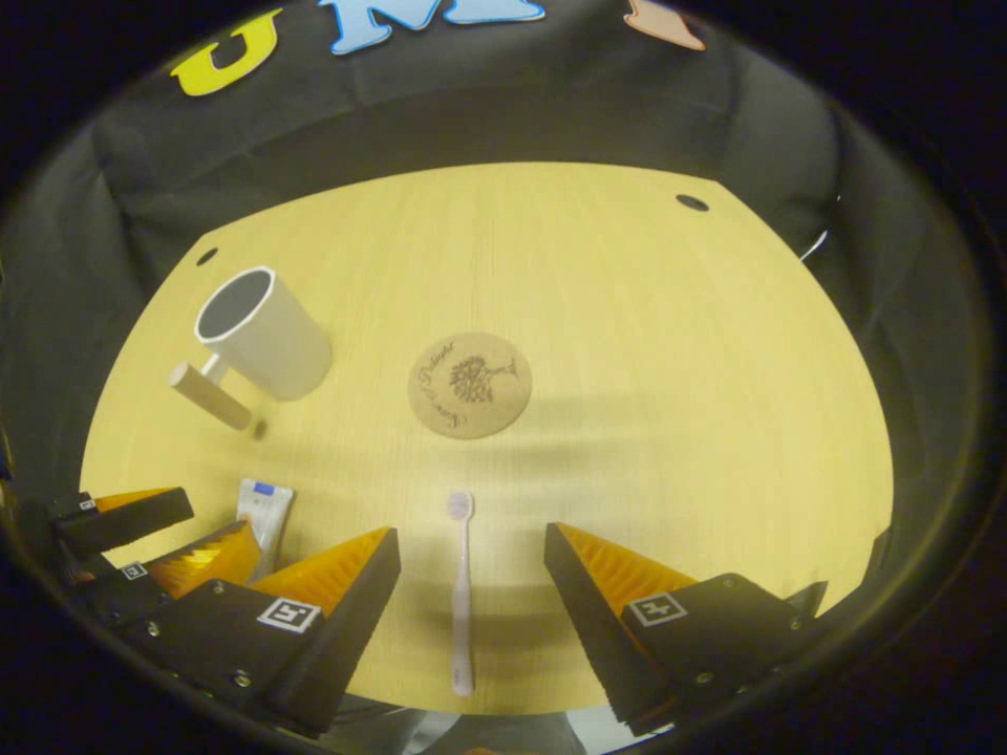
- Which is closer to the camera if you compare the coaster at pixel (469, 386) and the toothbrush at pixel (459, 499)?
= toothbrush
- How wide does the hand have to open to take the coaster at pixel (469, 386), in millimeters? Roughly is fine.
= 92
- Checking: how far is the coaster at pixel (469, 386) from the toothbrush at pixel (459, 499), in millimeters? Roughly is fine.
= 93
